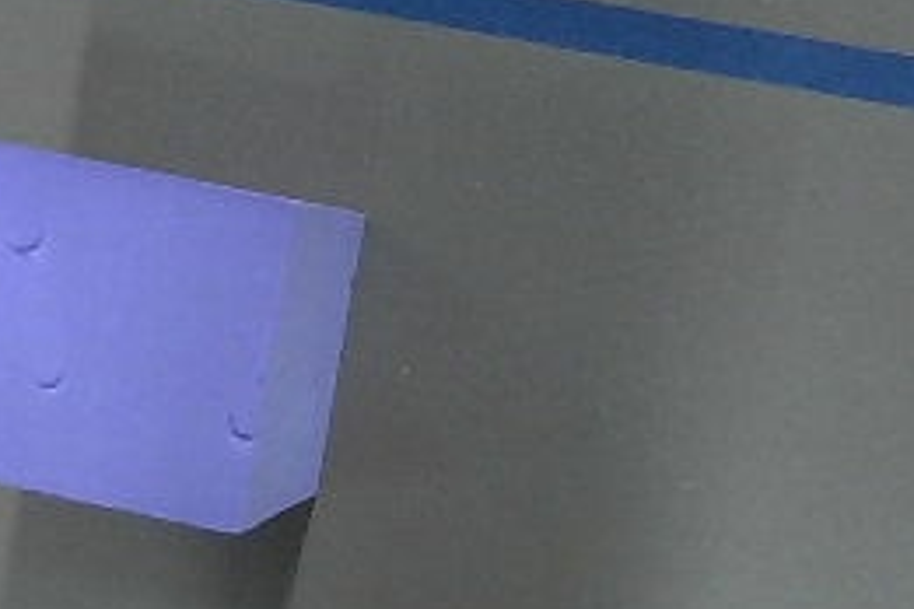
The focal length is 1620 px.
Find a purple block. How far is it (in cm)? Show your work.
Location: (141, 320)
Opposite edges: (107, 505), (171, 175)
Apparent span = √((171 − 107)² + (505 − 175)²) = 336 px
Real span ≈ 6.0 cm
Depth = focal length × real span ÷ apparent span = 1620 × 6.0 ÷ 336 = 28.9 cm
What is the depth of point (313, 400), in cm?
32.6
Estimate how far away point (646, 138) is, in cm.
33.0
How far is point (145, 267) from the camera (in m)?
0.286
